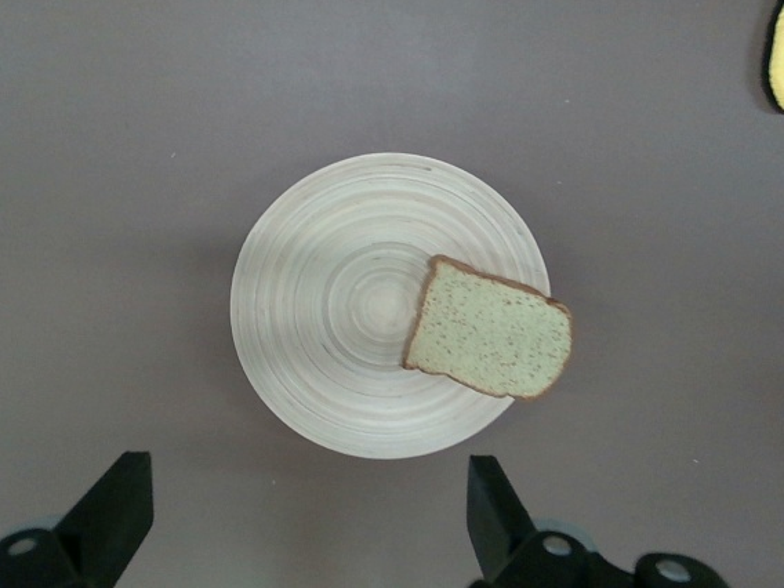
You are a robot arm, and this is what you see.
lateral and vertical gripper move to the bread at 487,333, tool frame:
right 14.1 centimeters; down 3.2 centimeters
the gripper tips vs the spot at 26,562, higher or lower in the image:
higher
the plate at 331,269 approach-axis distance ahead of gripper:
35.7 centimeters
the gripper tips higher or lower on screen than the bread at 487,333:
lower
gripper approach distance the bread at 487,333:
33.1 centimeters
